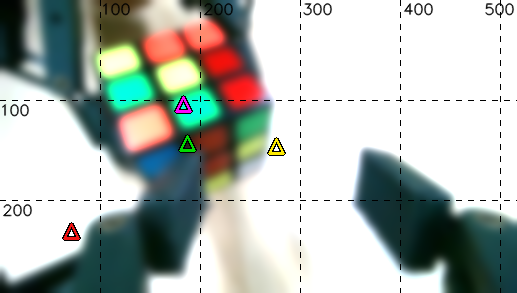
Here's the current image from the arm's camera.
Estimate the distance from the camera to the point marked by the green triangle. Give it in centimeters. 8.2 cm
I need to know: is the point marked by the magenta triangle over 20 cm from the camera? No
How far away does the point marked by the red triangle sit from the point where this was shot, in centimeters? 12.6 cm
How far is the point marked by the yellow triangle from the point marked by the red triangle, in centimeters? 11.2 cm
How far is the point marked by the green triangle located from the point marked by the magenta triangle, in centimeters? 1.3 cm
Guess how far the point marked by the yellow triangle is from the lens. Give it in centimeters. 15.7 cm
